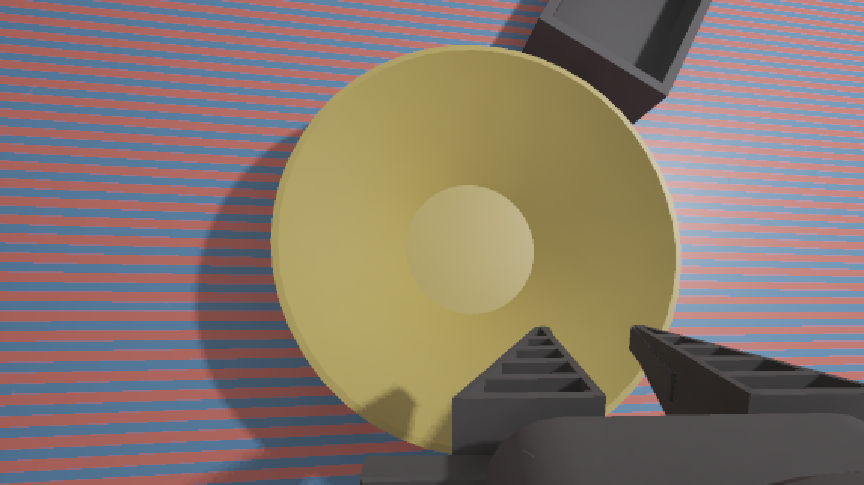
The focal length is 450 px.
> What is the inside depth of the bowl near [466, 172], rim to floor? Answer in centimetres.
4.4 cm
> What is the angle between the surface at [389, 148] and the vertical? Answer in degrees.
49 deg
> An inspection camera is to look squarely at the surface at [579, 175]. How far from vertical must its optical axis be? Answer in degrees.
41 deg
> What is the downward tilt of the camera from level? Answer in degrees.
78 deg
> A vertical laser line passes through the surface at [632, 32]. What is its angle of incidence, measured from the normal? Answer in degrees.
0 deg
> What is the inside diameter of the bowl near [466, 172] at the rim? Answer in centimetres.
16.3 cm
